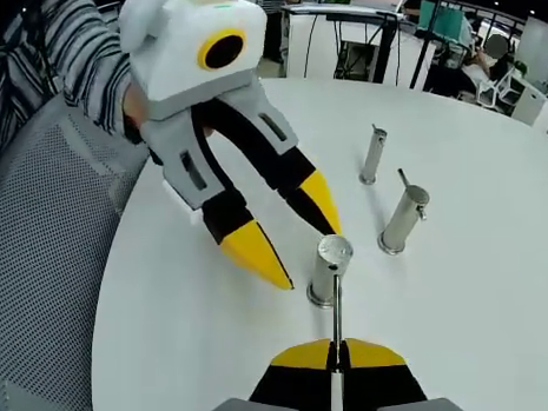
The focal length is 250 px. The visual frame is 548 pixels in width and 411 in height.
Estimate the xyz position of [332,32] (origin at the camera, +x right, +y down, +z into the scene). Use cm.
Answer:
(36.4, -133.4, 152.5)

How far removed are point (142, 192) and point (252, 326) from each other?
203 millimetres

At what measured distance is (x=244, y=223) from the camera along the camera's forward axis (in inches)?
5.48

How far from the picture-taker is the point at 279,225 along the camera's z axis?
0.22 metres

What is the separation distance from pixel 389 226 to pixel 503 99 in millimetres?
3669

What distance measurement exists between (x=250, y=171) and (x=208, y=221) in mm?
148

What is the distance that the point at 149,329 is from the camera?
0.533ft

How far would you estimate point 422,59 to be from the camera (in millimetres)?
1297

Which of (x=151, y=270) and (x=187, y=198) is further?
(x=151, y=270)

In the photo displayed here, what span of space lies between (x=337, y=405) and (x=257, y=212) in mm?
177

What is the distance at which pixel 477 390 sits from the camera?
0.331 ft

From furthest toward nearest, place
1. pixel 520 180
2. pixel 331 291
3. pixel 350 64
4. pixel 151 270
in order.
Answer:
pixel 350 64, pixel 520 180, pixel 151 270, pixel 331 291

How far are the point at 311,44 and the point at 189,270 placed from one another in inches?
77.26

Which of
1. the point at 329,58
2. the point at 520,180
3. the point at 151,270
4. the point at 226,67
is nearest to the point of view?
the point at 226,67

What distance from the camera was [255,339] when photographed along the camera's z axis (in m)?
0.16

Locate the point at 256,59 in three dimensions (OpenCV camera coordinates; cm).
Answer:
(-1.5, -8.9, 13.4)

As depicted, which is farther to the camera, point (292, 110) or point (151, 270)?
point (292, 110)

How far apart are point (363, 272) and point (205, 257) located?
13.3 cm

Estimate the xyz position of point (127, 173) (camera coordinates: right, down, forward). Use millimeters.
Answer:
(-198, -46, 292)

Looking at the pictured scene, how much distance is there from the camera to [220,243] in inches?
5.33

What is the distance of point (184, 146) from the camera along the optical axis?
0.449 feet

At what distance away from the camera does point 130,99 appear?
0.453 ft

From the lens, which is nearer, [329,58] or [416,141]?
[416,141]
